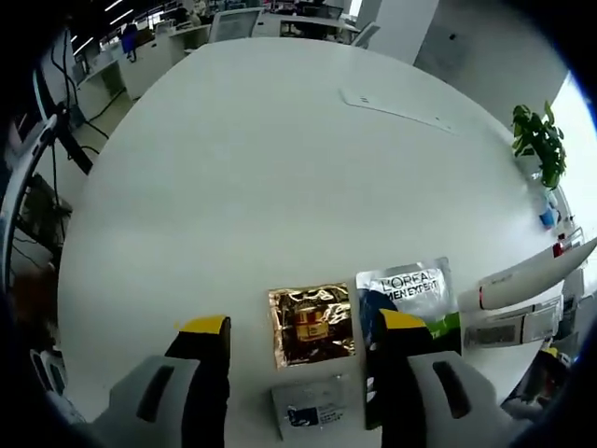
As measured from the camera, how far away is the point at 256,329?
0.439 ft

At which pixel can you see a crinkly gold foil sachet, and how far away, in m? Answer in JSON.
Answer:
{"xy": [312, 323], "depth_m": 0.140}

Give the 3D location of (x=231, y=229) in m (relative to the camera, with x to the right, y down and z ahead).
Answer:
(-0.062, 0.005, 0.167)

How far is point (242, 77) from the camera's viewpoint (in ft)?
0.988

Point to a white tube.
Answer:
[532,278]

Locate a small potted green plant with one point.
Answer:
[539,139]

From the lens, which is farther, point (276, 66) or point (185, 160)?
point (276, 66)

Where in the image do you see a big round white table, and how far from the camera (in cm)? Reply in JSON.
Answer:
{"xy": [280, 168], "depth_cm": 20.1}

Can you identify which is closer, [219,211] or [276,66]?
[219,211]

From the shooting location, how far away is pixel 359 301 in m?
0.149

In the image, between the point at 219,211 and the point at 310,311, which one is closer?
the point at 310,311

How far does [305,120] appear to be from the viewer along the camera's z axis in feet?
0.798

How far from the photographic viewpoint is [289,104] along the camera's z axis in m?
0.261

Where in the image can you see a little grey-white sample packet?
[312, 409]

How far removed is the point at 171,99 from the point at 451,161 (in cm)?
52.7

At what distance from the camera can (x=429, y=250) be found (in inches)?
7.01

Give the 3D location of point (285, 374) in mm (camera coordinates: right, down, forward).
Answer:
(-13, 117, 120)

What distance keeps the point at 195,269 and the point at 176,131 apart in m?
0.205

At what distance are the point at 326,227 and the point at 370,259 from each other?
5.0 centimetres

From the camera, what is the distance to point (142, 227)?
0.512ft

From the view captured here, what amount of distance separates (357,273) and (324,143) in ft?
0.512

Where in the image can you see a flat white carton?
(511, 327)

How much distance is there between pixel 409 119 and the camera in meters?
0.293
